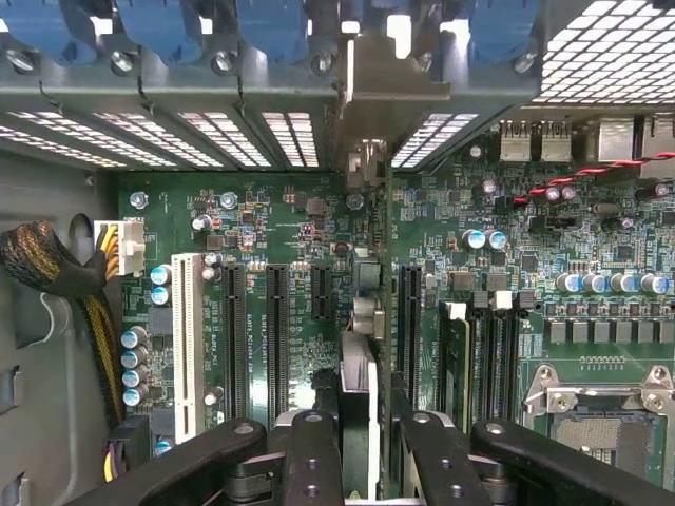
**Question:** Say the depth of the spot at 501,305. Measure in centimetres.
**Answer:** about 18.0 cm

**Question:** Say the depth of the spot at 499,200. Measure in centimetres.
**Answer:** about 19.0 cm

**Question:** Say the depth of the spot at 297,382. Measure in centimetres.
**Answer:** about 19.7 cm

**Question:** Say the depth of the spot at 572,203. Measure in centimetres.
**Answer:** about 19.4 cm

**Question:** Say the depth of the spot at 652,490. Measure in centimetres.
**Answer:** about 7.6 cm

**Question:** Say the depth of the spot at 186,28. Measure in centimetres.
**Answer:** about 7.3 cm

